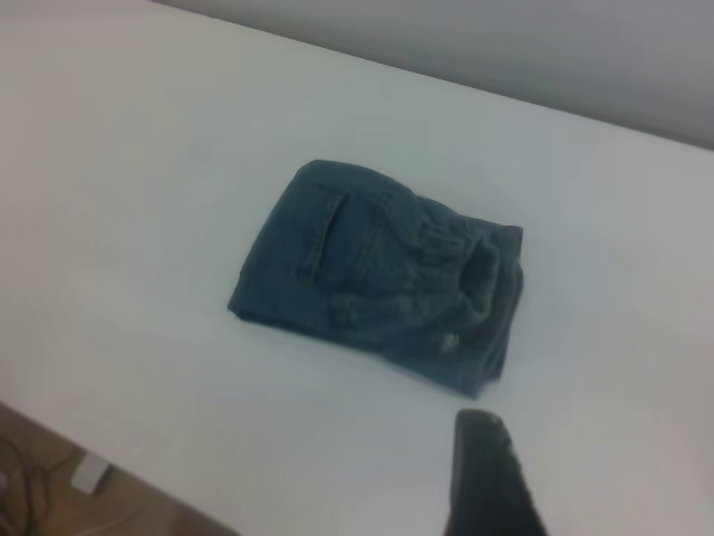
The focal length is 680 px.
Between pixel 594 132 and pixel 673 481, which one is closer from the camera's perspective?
pixel 673 481

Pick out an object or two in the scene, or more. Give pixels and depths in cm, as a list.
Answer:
- table (135, 168): 82.5 cm
- pants (357, 269): 66.6 cm

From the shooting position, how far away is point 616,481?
0.579m

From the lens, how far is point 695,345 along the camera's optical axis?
634 mm

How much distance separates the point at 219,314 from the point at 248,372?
7.6cm

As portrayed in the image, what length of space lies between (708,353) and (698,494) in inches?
5.20

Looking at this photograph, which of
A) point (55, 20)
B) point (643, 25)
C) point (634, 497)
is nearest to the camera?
point (634, 497)

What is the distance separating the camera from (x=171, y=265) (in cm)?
74.4

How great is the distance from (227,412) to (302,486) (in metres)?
0.104

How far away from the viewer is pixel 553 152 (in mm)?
769

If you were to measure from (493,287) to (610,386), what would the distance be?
0.454ft

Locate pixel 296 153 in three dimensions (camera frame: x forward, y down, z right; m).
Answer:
(0.811, -0.144, -0.065)

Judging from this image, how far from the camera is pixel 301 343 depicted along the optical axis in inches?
26.59

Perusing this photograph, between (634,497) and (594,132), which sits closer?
(634,497)

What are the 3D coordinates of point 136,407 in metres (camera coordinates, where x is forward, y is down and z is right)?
(0.661, 0.129, -0.207)

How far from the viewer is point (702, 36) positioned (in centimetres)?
70.8

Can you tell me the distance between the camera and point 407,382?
643mm

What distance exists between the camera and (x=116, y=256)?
2.488 ft
